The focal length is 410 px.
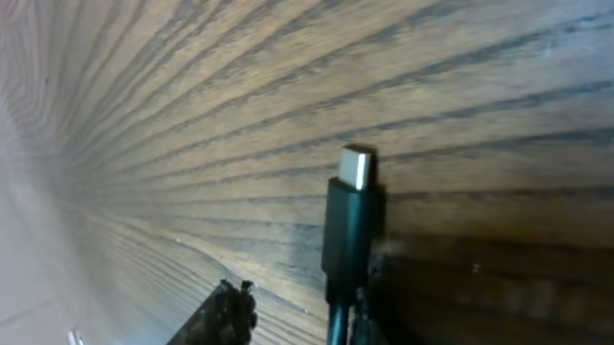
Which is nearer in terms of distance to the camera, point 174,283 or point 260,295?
point 260,295

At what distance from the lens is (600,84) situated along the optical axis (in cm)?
5.0

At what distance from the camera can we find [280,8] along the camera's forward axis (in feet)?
0.271

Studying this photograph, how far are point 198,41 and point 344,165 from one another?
56 mm

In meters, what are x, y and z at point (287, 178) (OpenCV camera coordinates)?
(-0.005, 0.002, 0.103)

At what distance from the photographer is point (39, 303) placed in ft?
2.350

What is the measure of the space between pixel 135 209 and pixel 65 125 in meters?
0.085

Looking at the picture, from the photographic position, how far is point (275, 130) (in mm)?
99

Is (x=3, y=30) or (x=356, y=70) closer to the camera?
(x=356, y=70)

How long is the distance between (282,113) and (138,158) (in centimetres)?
10.3

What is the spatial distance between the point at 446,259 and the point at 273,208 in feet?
0.169

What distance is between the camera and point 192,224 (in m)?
0.159

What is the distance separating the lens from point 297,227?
109mm

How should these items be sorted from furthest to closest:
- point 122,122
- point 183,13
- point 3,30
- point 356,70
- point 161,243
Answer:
point 3,30 > point 161,243 > point 122,122 > point 183,13 > point 356,70

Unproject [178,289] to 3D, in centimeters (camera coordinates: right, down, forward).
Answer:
(-6.4, 5.8, 20.2)

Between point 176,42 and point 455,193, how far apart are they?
0.089 metres

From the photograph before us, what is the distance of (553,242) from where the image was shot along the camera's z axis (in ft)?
0.202

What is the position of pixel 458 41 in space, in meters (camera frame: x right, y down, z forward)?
(0.023, -0.020, 0.060)

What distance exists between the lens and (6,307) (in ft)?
2.246

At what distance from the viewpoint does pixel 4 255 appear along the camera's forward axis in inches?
26.88

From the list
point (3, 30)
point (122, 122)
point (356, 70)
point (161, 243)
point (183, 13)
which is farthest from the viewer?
point (3, 30)

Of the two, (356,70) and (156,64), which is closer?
(356,70)

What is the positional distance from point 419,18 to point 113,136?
0.535 feet
